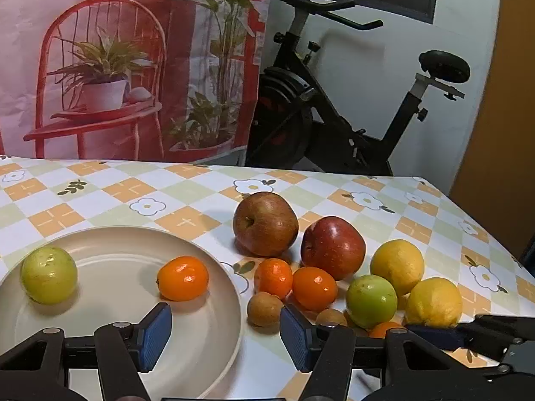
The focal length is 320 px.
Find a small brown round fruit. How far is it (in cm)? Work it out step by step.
Location: (264, 307)
Opposite edges: (259, 326), (268, 293)
Size in pixels = √((268 - 259)² + (326 - 293)²) = 34 px
Real size ≈ 2.6 cm
Depth = focal length · real size / size in pixels = 320 · 2.6 / 34 = 24.5 cm
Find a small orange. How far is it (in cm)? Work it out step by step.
Location: (184, 277)
Opposite edges: (159, 289), (206, 268)
Size in pixels = √((206 - 159)² + (289 - 268)²) = 51 px
Real size ≈ 4.1 cm
Depth = focal length · real size / size in pixels = 320 · 4.1 / 51 = 25.7 cm
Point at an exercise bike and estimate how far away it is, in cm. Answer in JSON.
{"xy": [283, 136], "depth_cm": 137.9}
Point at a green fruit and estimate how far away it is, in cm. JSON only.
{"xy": [371, 296], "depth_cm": 23.4}
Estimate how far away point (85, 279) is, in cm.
25.8
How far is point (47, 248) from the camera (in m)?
0.228
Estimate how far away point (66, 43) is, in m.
0.618
